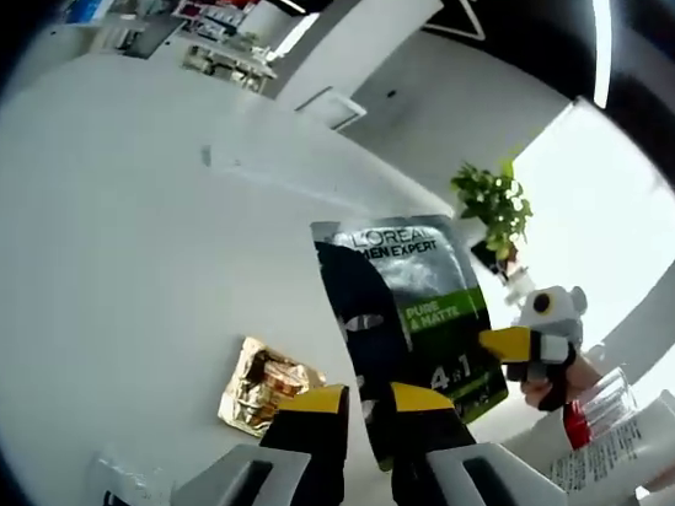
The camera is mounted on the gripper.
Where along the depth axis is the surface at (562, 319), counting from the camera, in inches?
7.2 inches
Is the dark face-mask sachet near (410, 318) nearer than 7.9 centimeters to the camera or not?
No
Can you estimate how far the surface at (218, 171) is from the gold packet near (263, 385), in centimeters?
24.6 centimeters
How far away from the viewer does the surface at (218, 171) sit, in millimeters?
279 millimeters
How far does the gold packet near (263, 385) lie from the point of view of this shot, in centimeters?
14.1 centimeters
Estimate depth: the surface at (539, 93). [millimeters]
1598 millimeters
